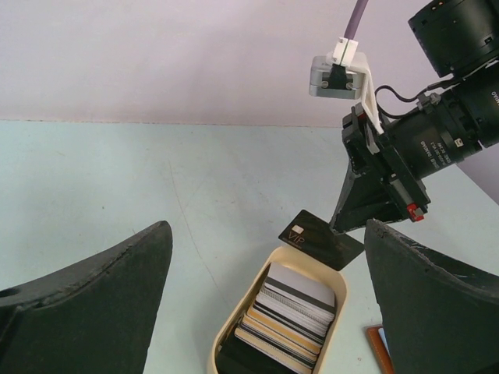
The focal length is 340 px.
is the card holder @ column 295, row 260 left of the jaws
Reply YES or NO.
NO
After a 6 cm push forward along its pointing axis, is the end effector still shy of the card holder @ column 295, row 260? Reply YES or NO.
YES
